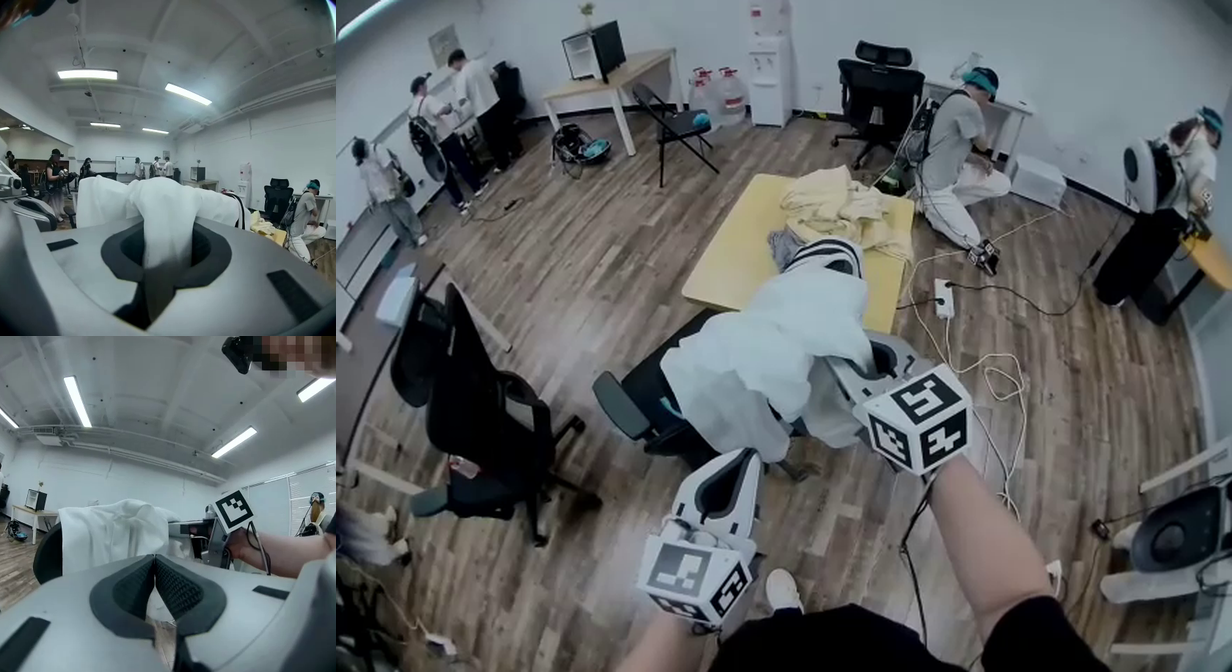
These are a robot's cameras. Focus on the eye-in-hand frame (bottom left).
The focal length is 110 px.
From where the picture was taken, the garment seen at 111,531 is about 5.6in away.
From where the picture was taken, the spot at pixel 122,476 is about 124.1in away.
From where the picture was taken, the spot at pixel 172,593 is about 3.0in away.
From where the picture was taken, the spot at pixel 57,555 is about 4.6in away.
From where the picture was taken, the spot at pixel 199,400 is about 76.0in away.
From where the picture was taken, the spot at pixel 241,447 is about 118.3in away.
